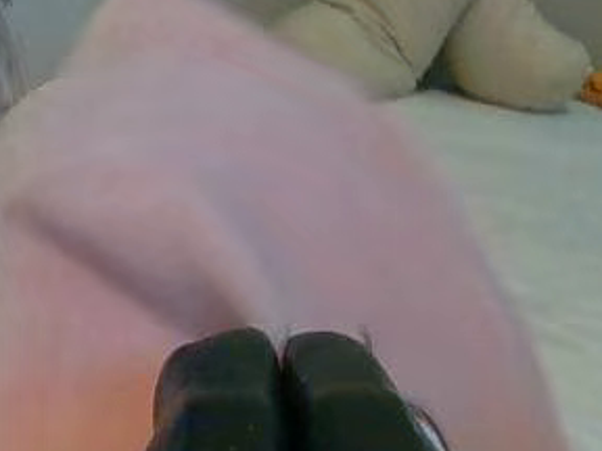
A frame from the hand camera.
The pink fabric at pixel [153, 209] is at a depth of 14.6 centimeters.
Of the spot at pixel [233, 362] and the spot at pixel [230, 264], the one farther from the camera is the spot at pixel [230, 264].
The camera sees the spot at pixel [354, 343] at a depth of 9.2 centimeters.
